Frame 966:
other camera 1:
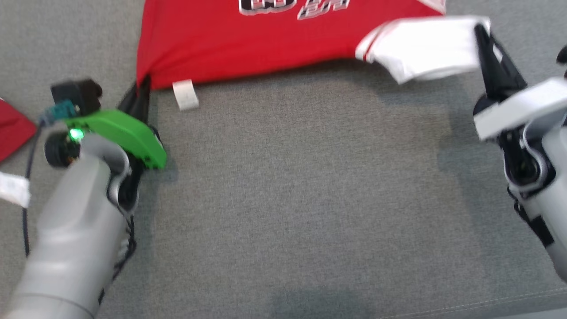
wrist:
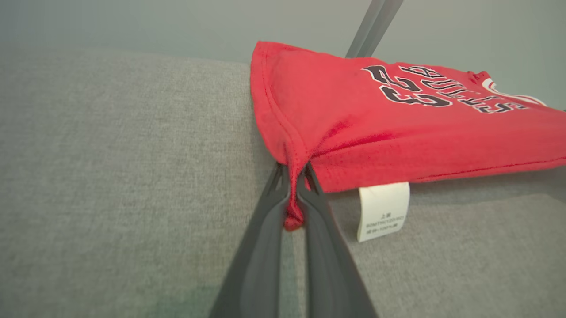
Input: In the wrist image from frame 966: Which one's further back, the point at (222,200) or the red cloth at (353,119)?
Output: The red cloth at (353,119)
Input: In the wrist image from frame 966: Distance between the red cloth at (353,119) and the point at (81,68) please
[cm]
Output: 21.8 cm
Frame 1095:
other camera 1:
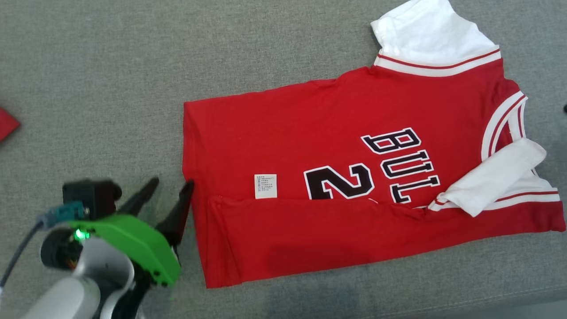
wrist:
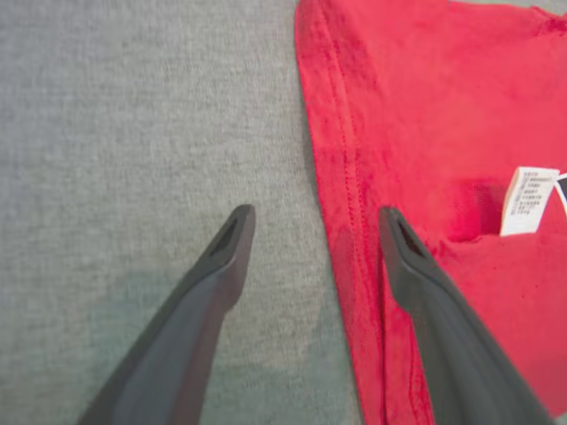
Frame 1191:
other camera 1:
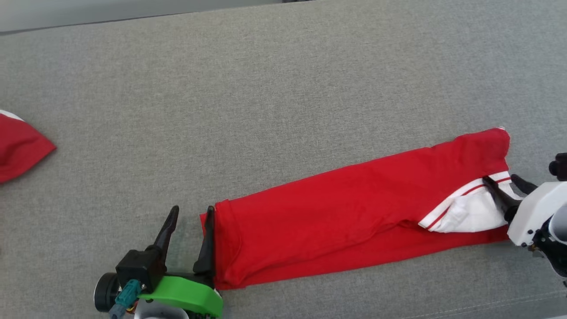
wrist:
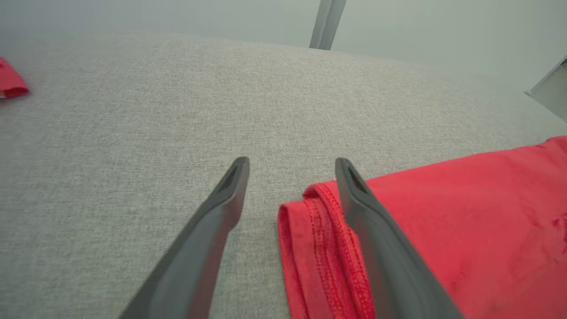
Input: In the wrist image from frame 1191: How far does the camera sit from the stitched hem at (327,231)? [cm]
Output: 12.3 cm
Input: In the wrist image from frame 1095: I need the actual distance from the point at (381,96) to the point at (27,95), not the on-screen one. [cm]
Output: 14.2 cm
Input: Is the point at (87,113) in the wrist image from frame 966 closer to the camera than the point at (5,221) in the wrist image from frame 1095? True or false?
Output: False
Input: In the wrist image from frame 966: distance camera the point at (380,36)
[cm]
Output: 49.4 cm
